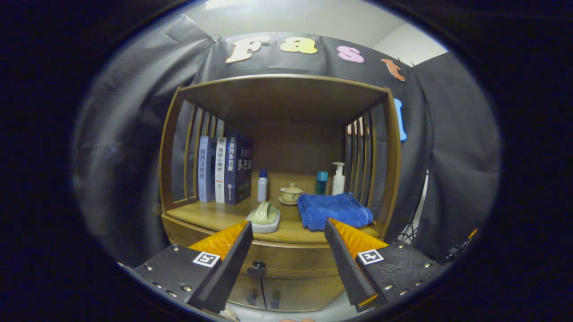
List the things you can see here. There are books, a few bottles, a lidded cup, a blue cloth, a pale object on a small dish, a wooden cabinet, colourful letters and two gripper fingers with printed markers.
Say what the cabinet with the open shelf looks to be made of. Wood
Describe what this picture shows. A wide-angle view from a two-fingered gripper faces a wooden cabinet holding books, bottles, a lidded cup and a folded blue cloth, with dark sheeting and colourful letters behind it.
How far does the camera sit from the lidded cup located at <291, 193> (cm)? Roughly 48.3 centimeters.
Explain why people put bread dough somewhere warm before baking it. Warmth helps the yeast work faster, so the dough rises.
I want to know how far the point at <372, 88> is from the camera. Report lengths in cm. Its depth is about 24.4 centimeters.
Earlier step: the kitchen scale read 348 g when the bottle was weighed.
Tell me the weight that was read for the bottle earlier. The bottle weighed 348 g.
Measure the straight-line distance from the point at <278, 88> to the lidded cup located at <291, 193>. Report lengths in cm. Estimated: 36.8 centimeters.
